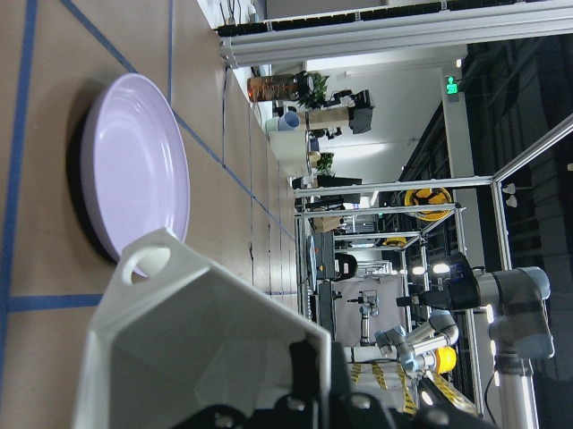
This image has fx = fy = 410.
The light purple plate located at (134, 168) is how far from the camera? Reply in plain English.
From the viewpoint of this photo, the light purple plate located at (134, 168) is 42.1 centimeters away.

